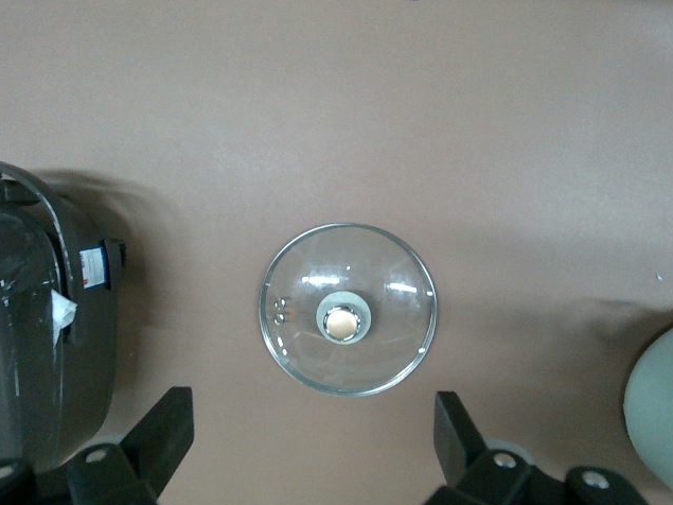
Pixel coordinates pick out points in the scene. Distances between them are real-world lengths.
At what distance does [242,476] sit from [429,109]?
0.58 m

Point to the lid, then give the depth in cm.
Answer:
(347, 276), 55.4 cm

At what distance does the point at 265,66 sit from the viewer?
53.4 cm

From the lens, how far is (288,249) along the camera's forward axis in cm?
55.8

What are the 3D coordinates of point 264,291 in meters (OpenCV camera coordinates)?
(-0.099, 0.053, 0.567)

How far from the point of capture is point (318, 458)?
1.937ft

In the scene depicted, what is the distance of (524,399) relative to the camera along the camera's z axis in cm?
55.2

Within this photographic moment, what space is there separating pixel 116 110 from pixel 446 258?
0.49 meters

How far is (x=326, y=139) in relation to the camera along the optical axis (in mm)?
537

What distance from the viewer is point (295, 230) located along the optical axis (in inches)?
21.85

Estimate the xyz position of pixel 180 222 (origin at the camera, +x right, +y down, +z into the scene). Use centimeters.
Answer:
(-21.5, -4.2, 56.8)

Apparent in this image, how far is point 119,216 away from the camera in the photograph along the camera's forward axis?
0.57m

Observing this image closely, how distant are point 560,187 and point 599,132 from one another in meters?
0.08

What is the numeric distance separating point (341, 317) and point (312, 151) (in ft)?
0.72

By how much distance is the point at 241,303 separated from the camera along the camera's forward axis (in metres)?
0.57

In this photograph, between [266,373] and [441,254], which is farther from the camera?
[266,373]

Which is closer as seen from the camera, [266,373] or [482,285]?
[482,285]

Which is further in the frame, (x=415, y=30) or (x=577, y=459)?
(x=577, y=459)
